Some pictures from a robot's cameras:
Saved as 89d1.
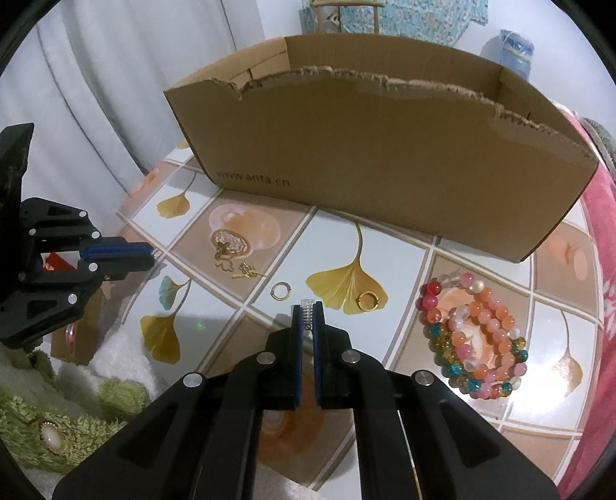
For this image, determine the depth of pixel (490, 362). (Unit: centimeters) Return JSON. {"value_cm": 10.5}
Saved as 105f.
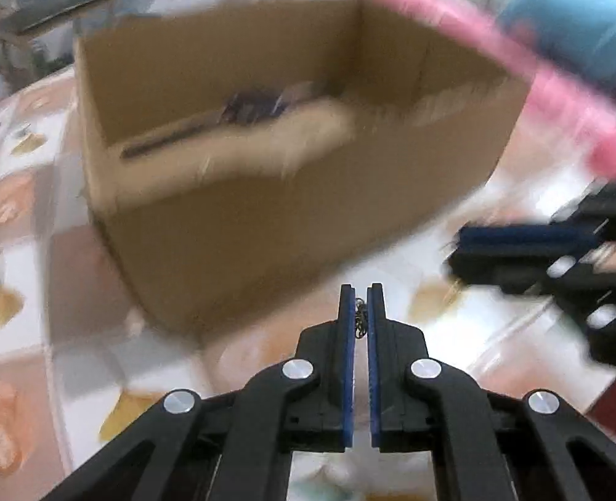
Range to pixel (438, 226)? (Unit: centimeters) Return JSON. {"value_cm": 27.9}
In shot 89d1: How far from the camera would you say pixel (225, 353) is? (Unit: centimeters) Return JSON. {"value_cm": 13.3}
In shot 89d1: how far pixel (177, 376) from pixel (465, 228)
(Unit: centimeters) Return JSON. {"value_cm": 22.1}
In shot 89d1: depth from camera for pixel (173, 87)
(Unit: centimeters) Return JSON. {"value_cm": 12.1}
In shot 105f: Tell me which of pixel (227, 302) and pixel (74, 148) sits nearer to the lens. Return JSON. {"value": "pixel (227, 302)"}
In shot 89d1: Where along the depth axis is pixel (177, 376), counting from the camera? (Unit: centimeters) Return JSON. {"value_cm": 12.7}
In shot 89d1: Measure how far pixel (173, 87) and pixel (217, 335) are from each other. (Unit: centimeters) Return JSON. {"value_cm": 18.2}
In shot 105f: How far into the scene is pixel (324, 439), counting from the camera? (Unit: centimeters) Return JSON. {"value_cm": 7.2}
